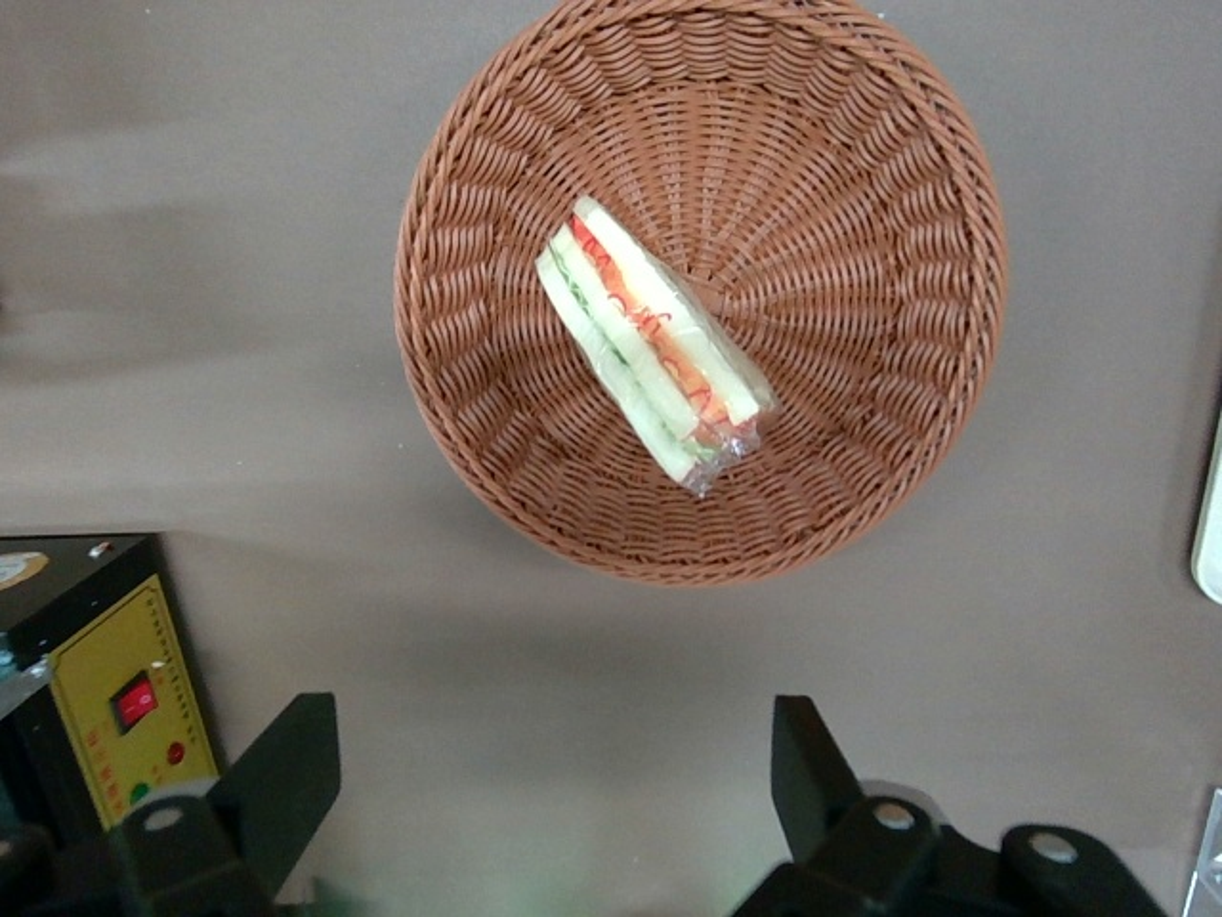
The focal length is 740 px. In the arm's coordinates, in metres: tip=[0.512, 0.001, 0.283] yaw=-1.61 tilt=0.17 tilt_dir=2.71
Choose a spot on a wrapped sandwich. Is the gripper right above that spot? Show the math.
Wrapped sandwich: pixel (650, 342)
Where the gripper would land: (621, 410)
Error right in the picture ≈ 0.017 m
Error up in the picture ≈ 0.052 m
Picture right, in the arm's axes = (cos(yaw), sin(yaw)) = (cos(-1.61), sin(-1.61)) = (-0.039, -0.999)
Picture up, in the arm's axes = (-sin(yaw), cos(yaw)) = (0.999, -0.039)
Move = error right × picture right + error up × picture up = 0.017 × (-0.039, -0.999) + 0.052 × (0.999, -0.039) = (0.051, -0.019) m
Goal = tip + move = (0.512, 0.001) + (0.051, -0.019) = (0.563, -0.018) m
Distance to move = √(0.051² + (-0.019)²) = 0.054 m
Lined up (within 0.02 m)? 0.054 ≥ 0.02, so no
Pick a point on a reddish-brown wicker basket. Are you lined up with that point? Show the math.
Reddish-brown wicker basket: pixel (917, 383)
Where the gripper would land: (621, 410)
Error right in the picture ≈ 0.154 m
Error up in the picture ≈ 0.020 m
Picture right, in the arm's axes = (cos(yaw), sin(yaw)) = (cos(-1.61), sin(-1.61)) = (-0.039, -0.999)
Picture up, in the arm's axes = (-sin(yaw), cos(yaw)) = (0.999, -0.039)
Move = error right × picture right + error up × picture up = 0.154 × (-0.039, -0.999) + 0.020 × (0.999, -0.039) = (0.014, -0.155) m
Goal = tip + move = (0.512, 0.001) + (0.014, -0.155) = (0.526, -0.154) m
Distance to move = √(0.014² + (-0.155)²) = 0.156 m
Lined up (within 0.02 m)? 0.156 ≥ 0.02, so no
